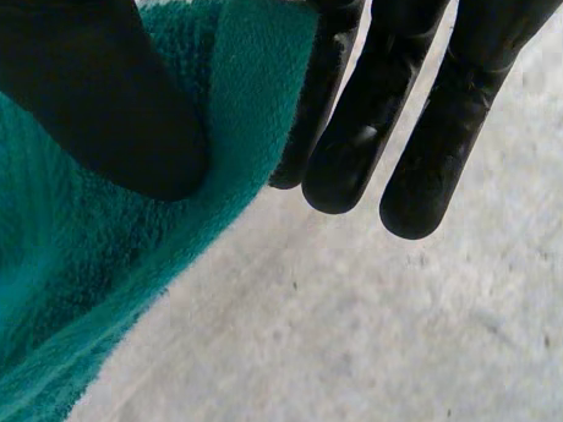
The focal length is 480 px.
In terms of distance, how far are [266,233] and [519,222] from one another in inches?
14.08

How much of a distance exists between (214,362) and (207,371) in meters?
0.017

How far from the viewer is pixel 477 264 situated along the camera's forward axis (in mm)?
657

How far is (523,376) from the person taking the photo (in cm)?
60.0

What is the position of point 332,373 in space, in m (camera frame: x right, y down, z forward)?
(0.069, 0.223, 0.657)

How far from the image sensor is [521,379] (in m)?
0.599

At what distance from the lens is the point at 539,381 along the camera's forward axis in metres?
0.594

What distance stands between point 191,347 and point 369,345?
263mm

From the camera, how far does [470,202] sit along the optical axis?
0.686 metres

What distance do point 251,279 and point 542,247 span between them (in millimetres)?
403

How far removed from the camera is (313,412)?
0.646m

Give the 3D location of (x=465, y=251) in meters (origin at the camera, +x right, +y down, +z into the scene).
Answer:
(0.252, 0.056, 0.667)

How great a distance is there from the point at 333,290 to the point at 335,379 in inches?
4.84

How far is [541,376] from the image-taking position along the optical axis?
595 mm

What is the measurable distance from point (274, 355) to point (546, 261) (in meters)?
0.385

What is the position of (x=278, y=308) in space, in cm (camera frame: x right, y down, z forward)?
(-0.5, 14.4, 70.6)

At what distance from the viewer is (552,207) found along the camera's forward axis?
657 mm

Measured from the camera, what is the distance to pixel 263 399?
668 mm
